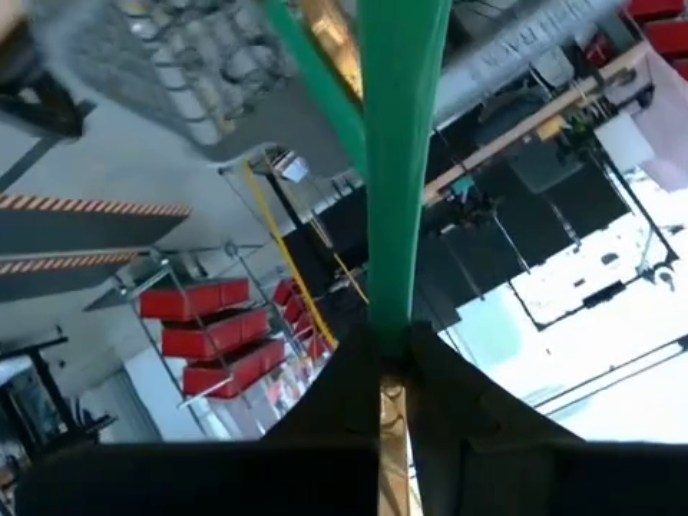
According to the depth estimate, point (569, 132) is 2.50 m from the camera.
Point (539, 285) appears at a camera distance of 3.31 m.
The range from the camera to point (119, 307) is 3.71 m.
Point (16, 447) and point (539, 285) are 3.98 m apart.
